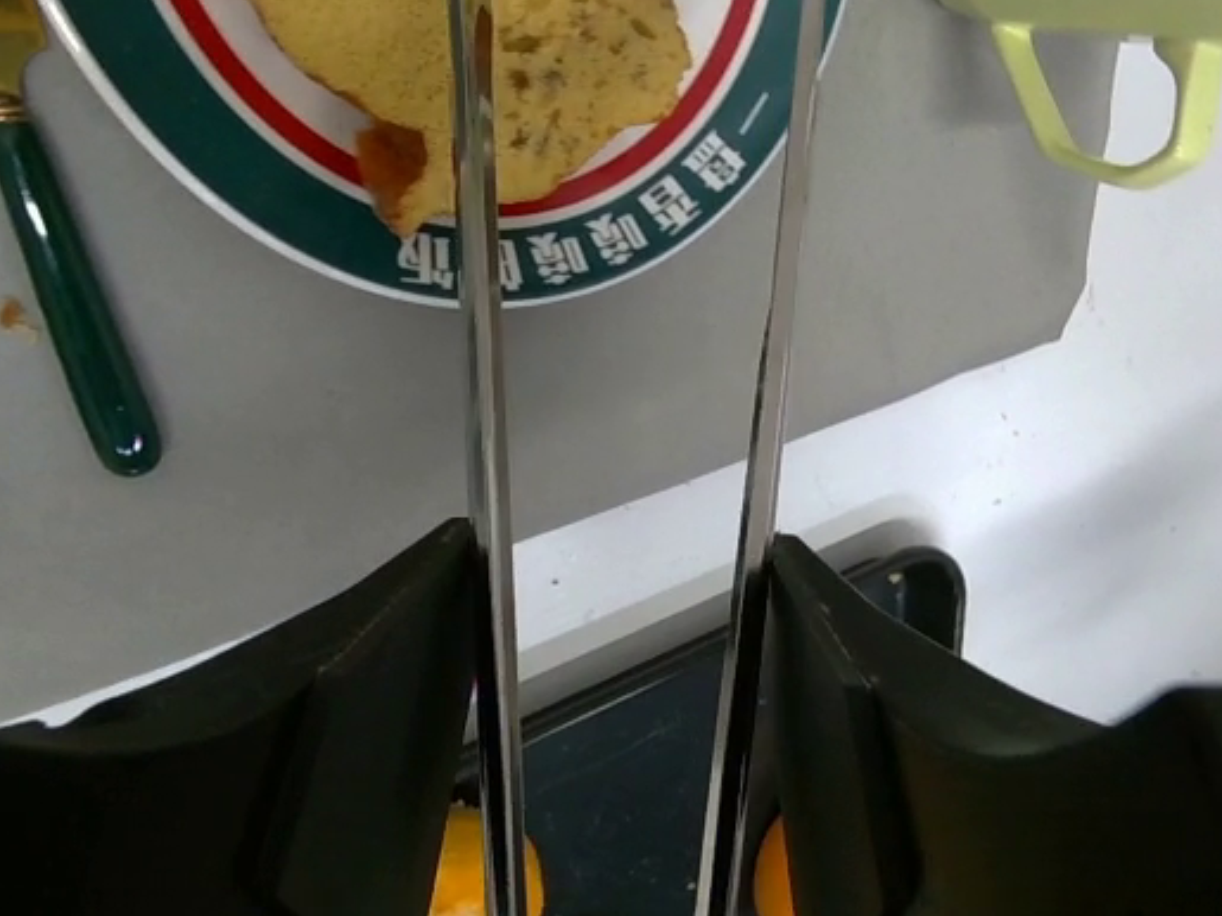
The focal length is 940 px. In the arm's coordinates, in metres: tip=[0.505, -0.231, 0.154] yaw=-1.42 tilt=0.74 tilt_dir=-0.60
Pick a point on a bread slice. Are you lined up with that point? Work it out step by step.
Bread slice: pixel (584, 29)
Spot straight below the gripper: (390, 362)
Offset right in the image ≈ 0.044 m
Offset up in the image ≈ 0.080 m
Image right, in the arm's axes = (cos(yaw), sin(yaw)) = (cos(-1.42), sin(-1.42)) = (0.150, -0.989)
Image up, in the arm's axes = (-sin(yaw), cos(yaw)) = (0.989, 0.150)
Move = offset right · image right + offset up · image up = 0.044 · (0.150, -0.989) + 0.080 · (0.989, 0.150) = (0.086, -0.032) m
Target = tip + move = (0.505, -0.231) + (0.086, -0.032) = (0.591, -0.263) m
Length of the move = √(0.086² + (-0.032)²) = 0.092 m
Lined up (within 0.02 m)? 0.092 ≥ 0.02, so no
